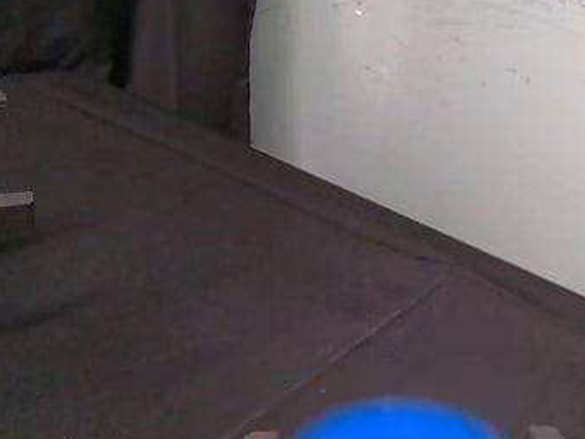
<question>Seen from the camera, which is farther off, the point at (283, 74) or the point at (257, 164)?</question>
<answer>The point at (283, 74)</answer>
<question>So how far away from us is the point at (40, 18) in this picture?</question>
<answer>791 millimeters</answer>
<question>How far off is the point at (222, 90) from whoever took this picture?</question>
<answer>865 millimeters</answer>
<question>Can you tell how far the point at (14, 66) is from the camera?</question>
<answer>807 millimeters</answer>
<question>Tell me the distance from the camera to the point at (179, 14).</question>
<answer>830 millimeters</answer>
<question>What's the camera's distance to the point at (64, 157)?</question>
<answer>615 millimeters</answer>
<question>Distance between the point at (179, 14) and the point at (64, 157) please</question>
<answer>295 millimeters</answer>
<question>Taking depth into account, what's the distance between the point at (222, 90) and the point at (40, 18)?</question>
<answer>217 millimeters</answer>
